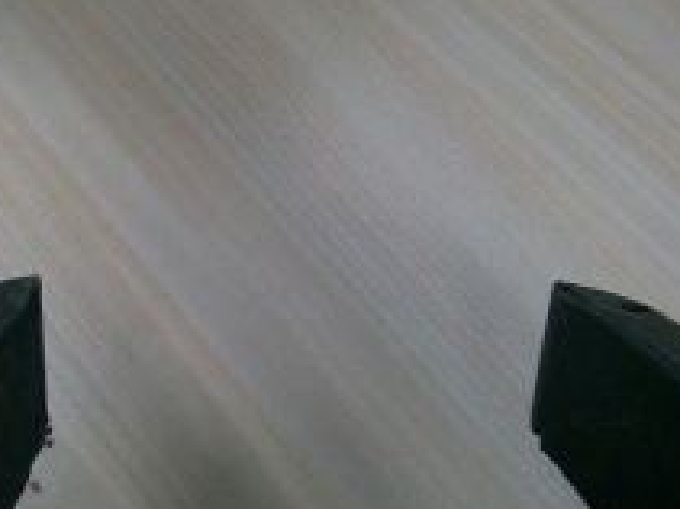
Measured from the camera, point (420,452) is 14.4cm away.
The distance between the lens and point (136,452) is 13.2cm.
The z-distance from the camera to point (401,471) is 14.2cm.
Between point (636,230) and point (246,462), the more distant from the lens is point (636,230).
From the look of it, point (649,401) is 8.4cm from the camera.
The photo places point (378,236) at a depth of 15.7cm.
